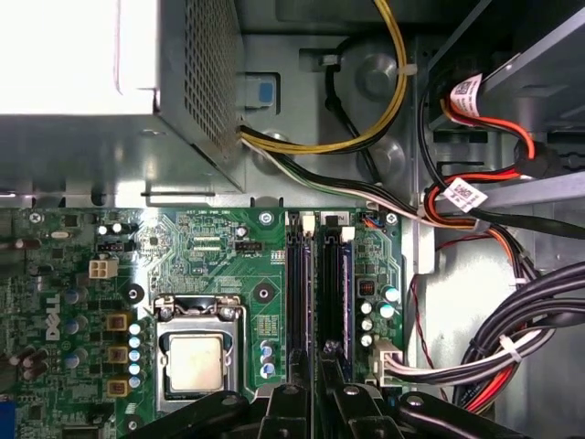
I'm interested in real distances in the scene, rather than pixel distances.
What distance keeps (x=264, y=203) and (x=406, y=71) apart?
10.6 cm

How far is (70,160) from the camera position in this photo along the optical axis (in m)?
0.114

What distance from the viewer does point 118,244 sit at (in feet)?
0.659

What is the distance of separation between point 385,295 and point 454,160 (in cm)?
9.3

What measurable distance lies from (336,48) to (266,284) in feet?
0.493

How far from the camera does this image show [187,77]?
0.092 meters

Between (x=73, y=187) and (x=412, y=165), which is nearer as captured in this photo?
(x=73, y=187)

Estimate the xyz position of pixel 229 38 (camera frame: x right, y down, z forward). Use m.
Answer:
(-0.029, -0.085, 0.165)

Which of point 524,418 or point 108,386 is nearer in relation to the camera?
point 108,386

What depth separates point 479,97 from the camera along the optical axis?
15.9 centimetres

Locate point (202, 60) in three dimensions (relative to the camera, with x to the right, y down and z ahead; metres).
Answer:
(-0.027, -0.049, 0.109)

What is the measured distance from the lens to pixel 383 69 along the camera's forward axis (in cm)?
22.6

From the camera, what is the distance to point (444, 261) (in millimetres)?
229

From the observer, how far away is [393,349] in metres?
0.190

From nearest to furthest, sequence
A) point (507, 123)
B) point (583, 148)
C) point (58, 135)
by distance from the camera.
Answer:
point (58, 135) < point (507, 123) < point (583, 148)

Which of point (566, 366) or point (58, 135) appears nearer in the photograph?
point (58, 135)

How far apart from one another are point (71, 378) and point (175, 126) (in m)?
0.195

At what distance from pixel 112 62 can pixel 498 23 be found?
0.151m

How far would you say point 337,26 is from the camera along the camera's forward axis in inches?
8.42

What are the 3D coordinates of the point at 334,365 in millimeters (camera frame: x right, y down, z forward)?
(15, 52, 133)

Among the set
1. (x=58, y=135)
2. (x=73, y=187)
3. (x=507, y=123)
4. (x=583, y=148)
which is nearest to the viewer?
(x=58, y=135)

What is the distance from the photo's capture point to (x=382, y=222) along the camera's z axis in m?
0.206

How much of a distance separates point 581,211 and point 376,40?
5.82 inches
